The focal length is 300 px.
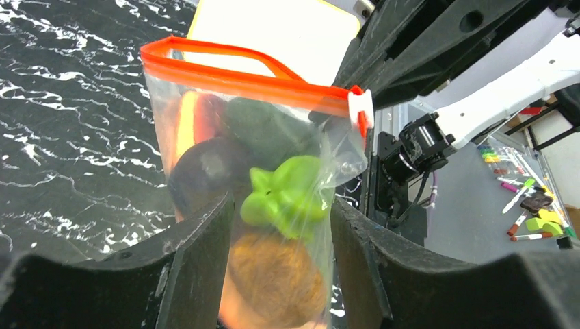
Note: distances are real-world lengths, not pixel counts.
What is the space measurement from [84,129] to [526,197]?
93.6cm

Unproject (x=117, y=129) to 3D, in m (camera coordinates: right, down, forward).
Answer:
(-0.251, -0.057, 0.441)

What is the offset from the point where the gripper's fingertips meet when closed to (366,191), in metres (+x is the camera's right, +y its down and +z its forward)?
(0.153, 0.026, 0.398)

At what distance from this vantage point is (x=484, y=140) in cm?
77.8

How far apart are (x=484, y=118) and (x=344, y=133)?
16.11 inches

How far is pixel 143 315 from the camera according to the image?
0.200 feet

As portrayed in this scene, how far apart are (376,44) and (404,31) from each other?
0.017 m

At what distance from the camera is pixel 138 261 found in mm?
70

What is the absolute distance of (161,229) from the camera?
0.391m

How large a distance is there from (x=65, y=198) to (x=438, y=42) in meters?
0.430

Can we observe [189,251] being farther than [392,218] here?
No

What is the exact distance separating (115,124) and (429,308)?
49.1 centimetres

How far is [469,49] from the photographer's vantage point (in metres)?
0.143

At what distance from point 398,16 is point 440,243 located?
52.8 centimetres

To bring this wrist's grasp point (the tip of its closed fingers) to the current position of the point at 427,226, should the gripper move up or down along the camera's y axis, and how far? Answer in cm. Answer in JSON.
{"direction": "down", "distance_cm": 9.4}

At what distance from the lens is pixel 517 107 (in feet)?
1.393

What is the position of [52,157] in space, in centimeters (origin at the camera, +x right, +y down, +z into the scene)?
(-30.8, -1.2, 38.7)

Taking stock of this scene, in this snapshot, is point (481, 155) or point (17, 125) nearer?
point (17, 125)

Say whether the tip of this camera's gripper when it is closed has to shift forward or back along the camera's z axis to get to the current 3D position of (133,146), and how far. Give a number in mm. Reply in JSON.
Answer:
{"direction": "forward", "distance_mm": 286}

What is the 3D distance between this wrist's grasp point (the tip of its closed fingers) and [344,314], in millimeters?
341

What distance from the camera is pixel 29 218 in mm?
344

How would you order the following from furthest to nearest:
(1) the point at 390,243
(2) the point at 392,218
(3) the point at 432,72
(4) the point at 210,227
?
(2) the point at 392,218
(3) the point at 432,72
(4) the point at 210,227
(1) the point at 390,243

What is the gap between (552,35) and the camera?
1.896 feet

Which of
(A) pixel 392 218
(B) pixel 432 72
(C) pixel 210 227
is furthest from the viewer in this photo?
(A) pixel 392 218

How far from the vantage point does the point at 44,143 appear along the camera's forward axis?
394 mm

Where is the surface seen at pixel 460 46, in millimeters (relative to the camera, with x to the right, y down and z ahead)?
(88, -60, 146)

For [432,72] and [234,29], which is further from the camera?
[234,29]
